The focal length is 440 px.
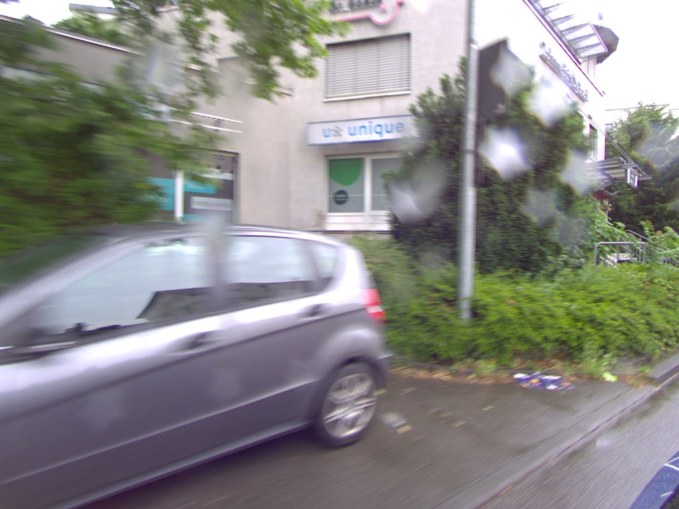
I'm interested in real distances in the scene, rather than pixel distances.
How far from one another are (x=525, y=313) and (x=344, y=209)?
7620 mm

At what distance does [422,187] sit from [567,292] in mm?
2525

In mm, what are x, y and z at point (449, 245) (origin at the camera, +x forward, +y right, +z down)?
(6714, 1673, -131)

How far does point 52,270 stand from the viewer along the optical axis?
2072 mm

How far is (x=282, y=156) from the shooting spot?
12.4 metres

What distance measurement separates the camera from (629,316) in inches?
221

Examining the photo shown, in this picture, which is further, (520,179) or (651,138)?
(651,138)

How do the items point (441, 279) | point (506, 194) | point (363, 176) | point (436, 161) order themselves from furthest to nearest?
point (363, 176) → point (436, 161) → point (506, 194) → point (441, 279)

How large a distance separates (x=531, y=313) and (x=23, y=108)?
5.84 meters

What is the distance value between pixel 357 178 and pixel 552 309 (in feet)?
25.1

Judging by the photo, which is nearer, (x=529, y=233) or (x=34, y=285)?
(x=34, y=285)

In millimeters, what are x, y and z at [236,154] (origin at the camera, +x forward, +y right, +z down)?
(11699, -2788, -2586)

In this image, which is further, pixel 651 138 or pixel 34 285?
pixel 651 138

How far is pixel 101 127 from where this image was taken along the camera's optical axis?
15.9 feet

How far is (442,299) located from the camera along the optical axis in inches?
224

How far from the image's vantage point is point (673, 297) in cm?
663

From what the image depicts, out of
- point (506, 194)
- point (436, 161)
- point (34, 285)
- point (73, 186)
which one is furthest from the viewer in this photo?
point (436, 161)

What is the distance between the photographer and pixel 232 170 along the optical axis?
11942 millimetres

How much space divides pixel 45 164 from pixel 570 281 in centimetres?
694

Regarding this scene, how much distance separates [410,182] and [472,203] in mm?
1914

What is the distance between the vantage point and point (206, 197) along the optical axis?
443 inches

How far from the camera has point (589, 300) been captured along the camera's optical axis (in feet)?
19.3

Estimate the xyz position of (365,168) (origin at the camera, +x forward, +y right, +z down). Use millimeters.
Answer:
(12104, 727, -2303)
